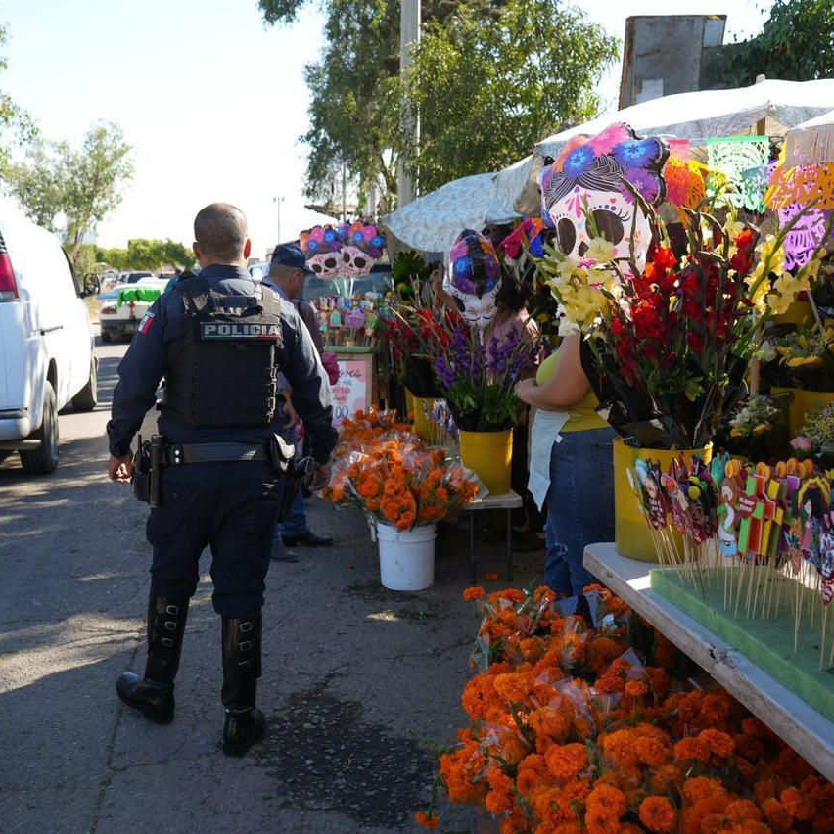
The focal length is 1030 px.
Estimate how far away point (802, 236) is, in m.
4.477
